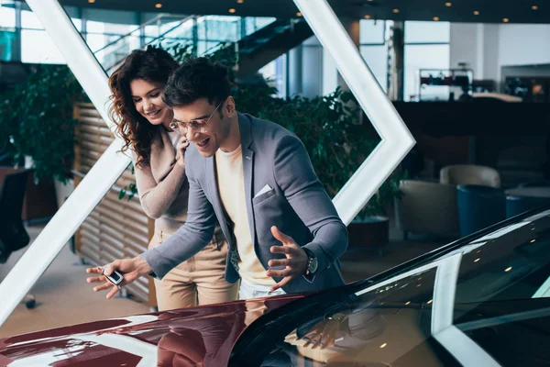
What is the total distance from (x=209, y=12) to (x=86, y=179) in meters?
5.98

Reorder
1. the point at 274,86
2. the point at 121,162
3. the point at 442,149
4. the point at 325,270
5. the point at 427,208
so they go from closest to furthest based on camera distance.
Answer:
the point at 325,270, the point at 121,162, the point at 274,86, the point at 427,208, the point at 442,149

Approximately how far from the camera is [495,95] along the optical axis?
10266 millimetres

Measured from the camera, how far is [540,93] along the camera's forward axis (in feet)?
34.2

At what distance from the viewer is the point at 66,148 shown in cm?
604

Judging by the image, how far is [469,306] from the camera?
1.21 meters

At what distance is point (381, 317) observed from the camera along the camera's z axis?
122 cm

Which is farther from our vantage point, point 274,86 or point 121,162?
point 274,86

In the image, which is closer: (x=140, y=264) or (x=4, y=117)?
(x=140, y=264)

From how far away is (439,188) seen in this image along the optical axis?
643 cm

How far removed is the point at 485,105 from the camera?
996 centimetres

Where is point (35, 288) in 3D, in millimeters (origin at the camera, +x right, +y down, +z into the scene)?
(-1939, 849, 5172)

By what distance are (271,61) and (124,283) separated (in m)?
5.17

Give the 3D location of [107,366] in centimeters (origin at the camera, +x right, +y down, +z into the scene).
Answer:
(-30, 33, 114)

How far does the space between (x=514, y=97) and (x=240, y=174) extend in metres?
9.72

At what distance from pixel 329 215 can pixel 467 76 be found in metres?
10.9

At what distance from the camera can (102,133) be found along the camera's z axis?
554 cm

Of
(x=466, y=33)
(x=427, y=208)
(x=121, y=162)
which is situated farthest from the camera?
(x=466, y=33)

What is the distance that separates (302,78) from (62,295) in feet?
11.0

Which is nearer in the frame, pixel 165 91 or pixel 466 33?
pixel 165 91

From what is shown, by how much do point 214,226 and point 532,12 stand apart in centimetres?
912

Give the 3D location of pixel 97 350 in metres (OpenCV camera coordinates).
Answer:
(-0.34, 0.32, 1.23)

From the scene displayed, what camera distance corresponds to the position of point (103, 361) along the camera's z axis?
1170mm
